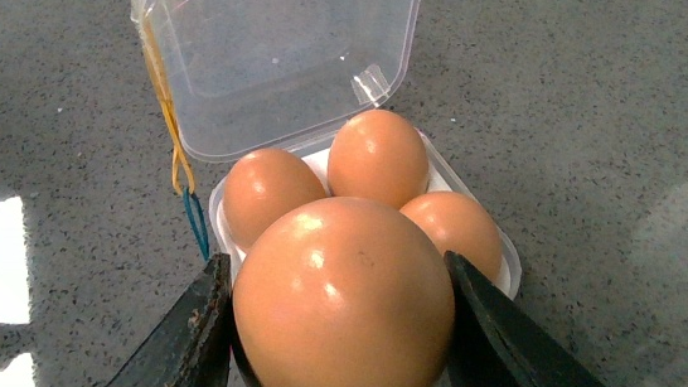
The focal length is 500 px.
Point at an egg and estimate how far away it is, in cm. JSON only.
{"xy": [344, 305], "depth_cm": 7.8}
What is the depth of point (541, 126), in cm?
26.8
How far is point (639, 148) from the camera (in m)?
0.253
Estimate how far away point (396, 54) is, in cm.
21.1
